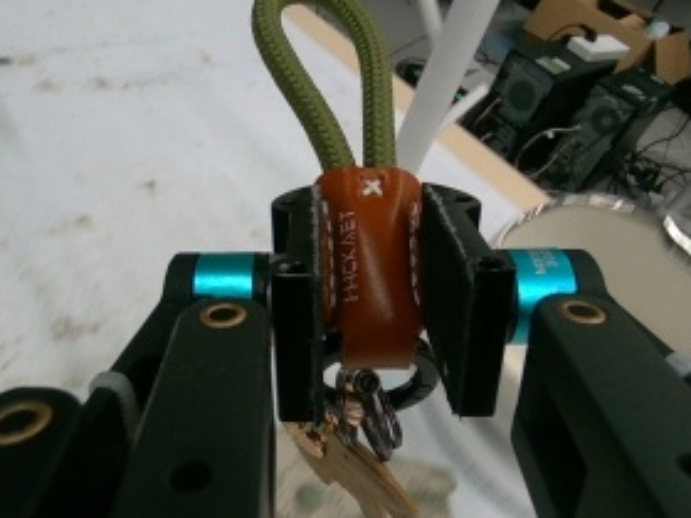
<question>How long would a straight line from the keychain near column 368, row 267 to the surface at column 3, row 238 be?</question>
<answer>About 25.7 cm.</answer>
<question>Tell me the distance from the viewpoint to the keychain near column 368, row 267.</question>
<answer>About 10.9 cm.</answer>
<question>If I drew a straight line from the surface at column 413, row 282 to the surface at column 633, row 6, how long would it be?</question>
<answer>About 286.4 cm.</answer>
<question>How far away from the viewer does the surface at column 25, row 252 sit?</question>
<answer>About 28.0 cm.</answer>
<question>Depth check: which is nearer the camera, the surface at column 633, row 6 or the surface at column 3, row 238?</question>
<answer>The surface at column 3, row 238.</answer>
